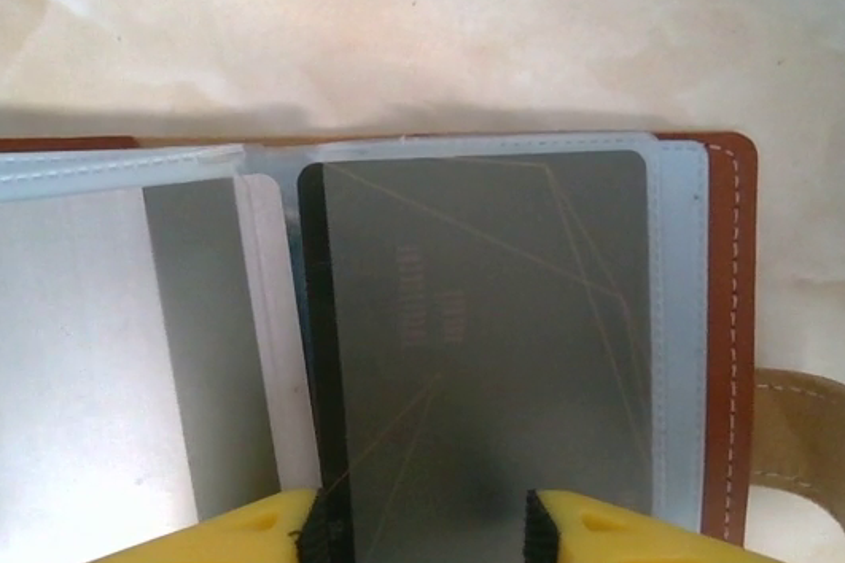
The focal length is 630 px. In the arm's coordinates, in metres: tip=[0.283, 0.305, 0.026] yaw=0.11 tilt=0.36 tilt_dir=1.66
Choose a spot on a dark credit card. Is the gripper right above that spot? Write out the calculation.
Dark credit card: at (476, 357)
Spot straight below the gripper: (433, 512)
Offset right in the picture ≈ 0.007 m
Offset up in the picture ≈ 0.024 m
Picture right, in the arm's axes = (cos(yaw), sin(yaw)) = (cos(0.11), sin(0.11)) = (0.994, 0.110)
Picture up, in the arm's axes = (-sin(yaw), cos(yaw)) = (-0.110, 0.994)
Move = offset right × picture right + offset up × picture up = 0.007 × (0.994, 0.110) + 0.024 × (-0.110, 0.994) = (0.004, 0.025) m
New position = tip + move = (0.283, 0.305) + (0.004, 0.025) = (0.287, 0.330) m
Distance to move = √(0.004² + 0.025²) = 0.025 m
Lined up (within 0.02 m)? 0.025 ≥ 0.02, so no
